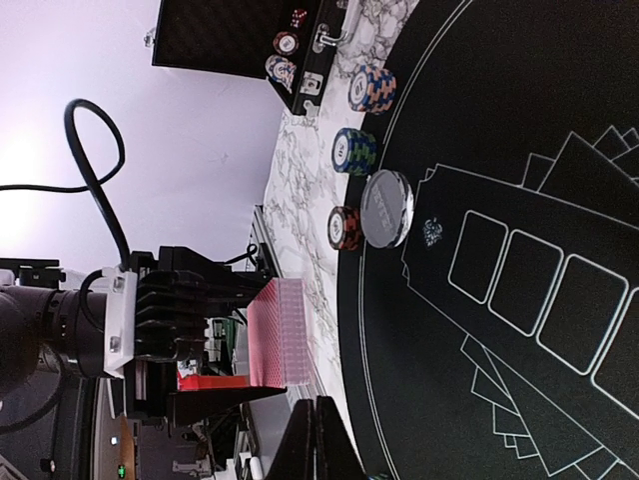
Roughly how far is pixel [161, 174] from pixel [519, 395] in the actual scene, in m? ~0.67m
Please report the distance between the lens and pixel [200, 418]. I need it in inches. Around 7in.
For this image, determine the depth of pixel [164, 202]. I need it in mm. 673mm.
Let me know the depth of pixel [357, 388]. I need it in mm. Close to 294mm.
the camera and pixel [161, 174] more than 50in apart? no
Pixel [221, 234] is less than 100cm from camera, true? yes
